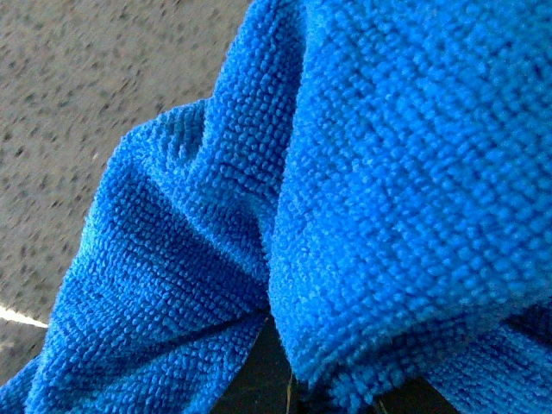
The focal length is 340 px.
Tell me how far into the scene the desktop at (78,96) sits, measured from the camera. 11.1 cm.
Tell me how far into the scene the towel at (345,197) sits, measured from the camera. 5.8 cm.
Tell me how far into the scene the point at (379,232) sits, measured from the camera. 5.5 cm.
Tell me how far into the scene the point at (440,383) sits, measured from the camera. 8.2 cm.
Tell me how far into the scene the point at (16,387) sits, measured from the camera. 9.0 cm.
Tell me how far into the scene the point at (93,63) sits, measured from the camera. 11.2 cm.
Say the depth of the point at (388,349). 6.0 cm.
